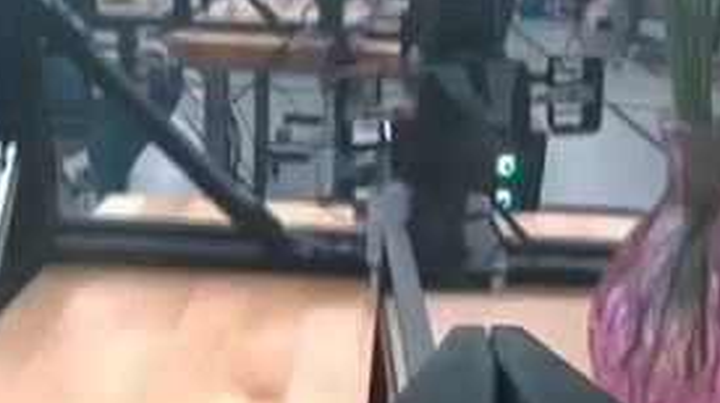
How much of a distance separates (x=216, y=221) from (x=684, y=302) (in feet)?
1.900

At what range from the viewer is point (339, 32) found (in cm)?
198.8

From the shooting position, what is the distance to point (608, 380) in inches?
11.59

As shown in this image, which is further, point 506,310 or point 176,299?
point 176,299

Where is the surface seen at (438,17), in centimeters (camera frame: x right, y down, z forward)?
(5.3, -12.3, 57.2)

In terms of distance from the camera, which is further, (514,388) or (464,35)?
(464,35)

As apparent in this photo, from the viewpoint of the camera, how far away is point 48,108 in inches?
28.22

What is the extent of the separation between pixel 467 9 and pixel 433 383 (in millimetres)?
512

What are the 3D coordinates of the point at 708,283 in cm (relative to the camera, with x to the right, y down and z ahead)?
(11.3, 2.7, 26.9)

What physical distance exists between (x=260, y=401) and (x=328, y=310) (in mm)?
143

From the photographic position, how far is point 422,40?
592mm

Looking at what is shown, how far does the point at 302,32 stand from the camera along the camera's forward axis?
1.984m

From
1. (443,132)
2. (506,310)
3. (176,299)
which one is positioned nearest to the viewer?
(506,310)

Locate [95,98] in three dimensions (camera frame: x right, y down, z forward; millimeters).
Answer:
(-224, -88, 736)

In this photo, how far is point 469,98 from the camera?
21.38 inches

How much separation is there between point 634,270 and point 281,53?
66.07 inches

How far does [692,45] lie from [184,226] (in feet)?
1.947

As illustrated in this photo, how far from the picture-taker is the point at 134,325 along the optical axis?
0.652m

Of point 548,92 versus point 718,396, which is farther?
point 548,92

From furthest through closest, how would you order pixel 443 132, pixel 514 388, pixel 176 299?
pixel 176 299
pixel 443 132
pixel 514 388

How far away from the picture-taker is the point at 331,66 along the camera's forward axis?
1.922 m

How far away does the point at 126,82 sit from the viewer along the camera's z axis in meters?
0.710
